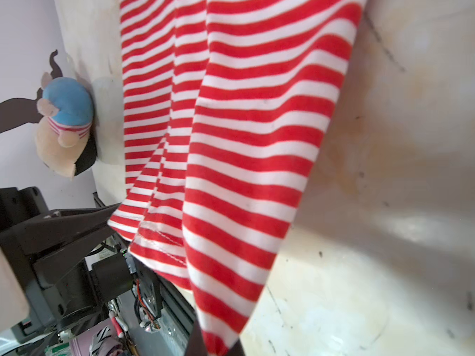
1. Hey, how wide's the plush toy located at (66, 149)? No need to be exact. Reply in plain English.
A grasp on the plush toy located at (66, 149) requires a jaw opening of about 9 centimeters.
